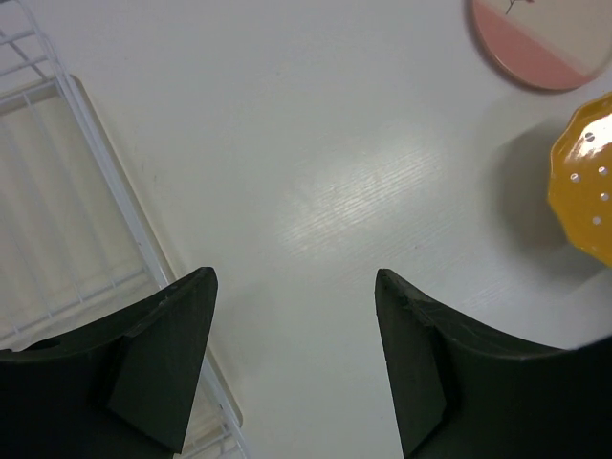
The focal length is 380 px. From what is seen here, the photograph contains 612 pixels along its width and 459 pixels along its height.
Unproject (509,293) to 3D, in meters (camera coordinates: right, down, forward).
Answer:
(0.237, 0.069, 0.438)

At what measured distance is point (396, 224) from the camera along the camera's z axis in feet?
1.391

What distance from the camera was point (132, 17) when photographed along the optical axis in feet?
1.303

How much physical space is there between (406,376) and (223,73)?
15.37 inches

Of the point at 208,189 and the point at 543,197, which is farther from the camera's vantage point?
the point at 543,197

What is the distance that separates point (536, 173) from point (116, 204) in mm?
483

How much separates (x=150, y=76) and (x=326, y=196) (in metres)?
0.229

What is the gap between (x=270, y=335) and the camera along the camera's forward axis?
1.312ft

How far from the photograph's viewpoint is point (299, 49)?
41.9 cm

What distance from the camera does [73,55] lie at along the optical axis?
0.387 m

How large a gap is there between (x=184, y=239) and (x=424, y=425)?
345 millimetres

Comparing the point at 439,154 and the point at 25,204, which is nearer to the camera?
the point at 25,204

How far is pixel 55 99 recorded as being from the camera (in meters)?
0.382

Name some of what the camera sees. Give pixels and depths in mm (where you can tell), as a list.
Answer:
- white-and-pink plate (535, 43): 450 mm
- clear dish rack (57, 220)

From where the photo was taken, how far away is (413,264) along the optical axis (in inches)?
16.71

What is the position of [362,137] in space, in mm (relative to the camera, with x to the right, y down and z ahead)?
(62, -110, 424)

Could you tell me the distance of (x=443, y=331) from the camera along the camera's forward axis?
8.2 centimetres

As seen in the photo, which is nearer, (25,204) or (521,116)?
(25,204)
